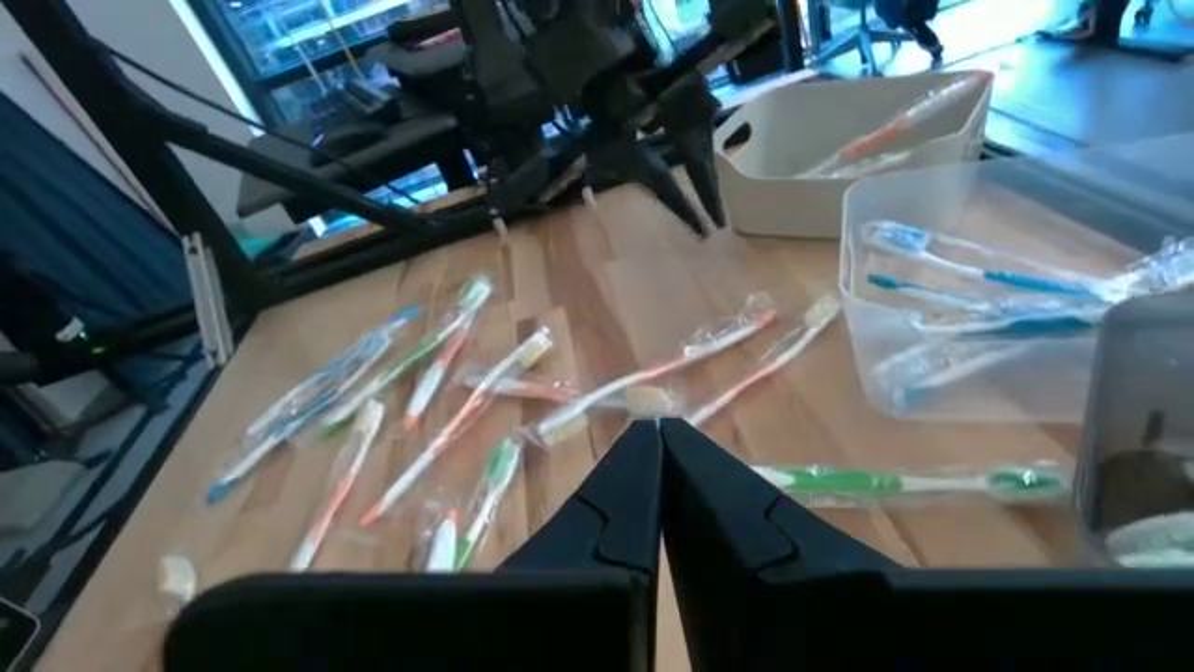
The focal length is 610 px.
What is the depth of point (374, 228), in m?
0.764
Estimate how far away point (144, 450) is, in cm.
52.2
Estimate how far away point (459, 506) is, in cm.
36.3
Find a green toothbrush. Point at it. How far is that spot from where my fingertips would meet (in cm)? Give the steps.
Where the fingertips would meet: at (668, 439), depth ~ 10.9 cm
Green toothbrush: at (478, 290), depth ~ 55.8 cm
Ahead = object depth - fingertip depth = 55.8 - 10.9 = 44.9 cm
Right of the fingertips ~ -13.0 cm
Down from the fingertips ~ -6.1 cm
Total distance = sqrt(ahead**2 + right**2 + down**2) = sqrt(44.9**2 + (-13.0)**2 + (-6.1)**2) = 47.1 cm
